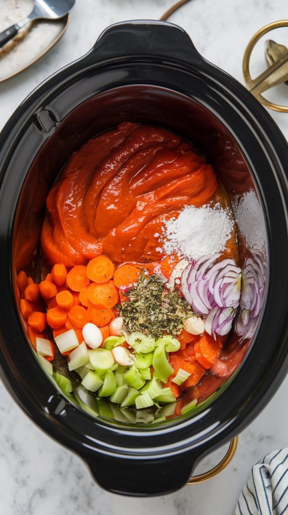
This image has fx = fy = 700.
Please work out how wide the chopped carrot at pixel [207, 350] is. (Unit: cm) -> 2.5 centimeters
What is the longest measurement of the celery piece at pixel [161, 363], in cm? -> 3.3 centimeters
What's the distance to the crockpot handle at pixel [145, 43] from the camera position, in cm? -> 57.0 centimeters
